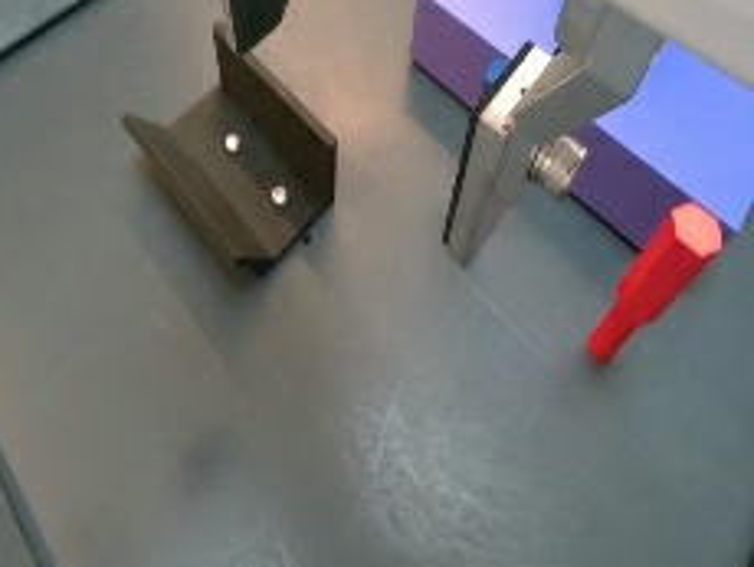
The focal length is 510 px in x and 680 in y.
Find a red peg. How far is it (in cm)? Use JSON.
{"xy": [657, 286], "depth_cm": 24.6}
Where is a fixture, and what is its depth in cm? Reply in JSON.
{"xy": [237, 168], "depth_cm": 36.1}
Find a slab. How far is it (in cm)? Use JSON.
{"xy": [480, 18], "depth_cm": 35.7}
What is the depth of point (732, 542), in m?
0.264
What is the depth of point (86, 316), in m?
0.319
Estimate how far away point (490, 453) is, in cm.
28.3
